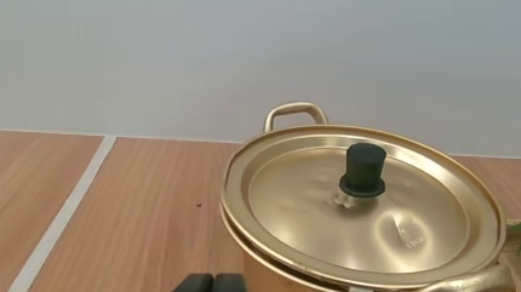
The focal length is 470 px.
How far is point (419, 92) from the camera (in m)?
0.47
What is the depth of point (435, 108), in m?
0.47
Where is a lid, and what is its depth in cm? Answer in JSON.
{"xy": [361, 207], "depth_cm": 26.8}
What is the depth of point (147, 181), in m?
0.42
